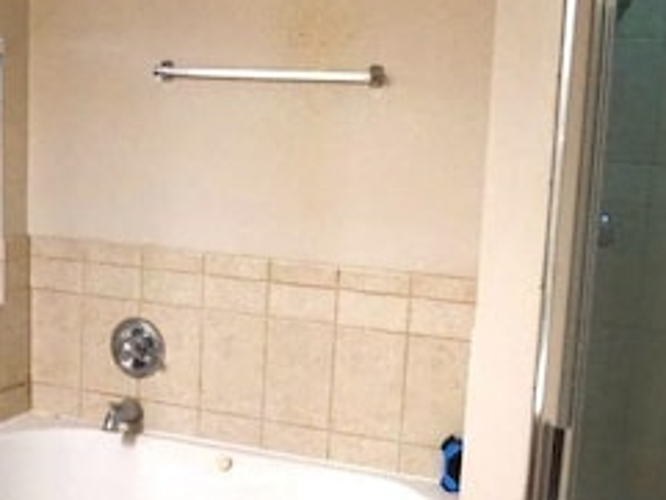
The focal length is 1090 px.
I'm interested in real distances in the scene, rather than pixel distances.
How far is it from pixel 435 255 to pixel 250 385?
2.22 ft

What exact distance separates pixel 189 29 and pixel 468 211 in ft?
3.18

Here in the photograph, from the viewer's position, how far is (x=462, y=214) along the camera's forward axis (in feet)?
10.1

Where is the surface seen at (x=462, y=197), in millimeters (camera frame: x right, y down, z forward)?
(336, -140, 3066)

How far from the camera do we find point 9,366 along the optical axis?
3.39 m

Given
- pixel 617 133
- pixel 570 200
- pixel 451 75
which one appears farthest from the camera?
pixel 451 75

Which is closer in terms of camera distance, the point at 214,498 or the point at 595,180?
the point at 595,180

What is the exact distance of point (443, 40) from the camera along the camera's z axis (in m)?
3.03

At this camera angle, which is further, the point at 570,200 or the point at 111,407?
the point at 111,407

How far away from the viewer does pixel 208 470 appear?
3.25m

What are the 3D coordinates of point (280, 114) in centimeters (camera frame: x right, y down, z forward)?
(-16, -39, 319)

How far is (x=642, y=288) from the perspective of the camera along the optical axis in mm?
2088

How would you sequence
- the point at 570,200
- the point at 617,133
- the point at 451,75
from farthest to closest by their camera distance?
1. the point at 451,75
2. the point at 617,133
3. the point at 570,200

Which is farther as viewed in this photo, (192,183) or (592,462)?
(192,183)

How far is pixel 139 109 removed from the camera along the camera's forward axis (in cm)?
331

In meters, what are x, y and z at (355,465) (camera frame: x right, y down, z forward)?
(0.06, 0.62, 3.22)

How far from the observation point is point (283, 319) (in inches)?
128

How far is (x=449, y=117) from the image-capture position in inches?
120

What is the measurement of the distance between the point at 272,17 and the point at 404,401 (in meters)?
1.15

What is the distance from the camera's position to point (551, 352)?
5.38 feet

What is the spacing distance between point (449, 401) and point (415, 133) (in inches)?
29.2

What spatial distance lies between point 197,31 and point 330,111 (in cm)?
47

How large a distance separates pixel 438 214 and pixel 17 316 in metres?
1.36
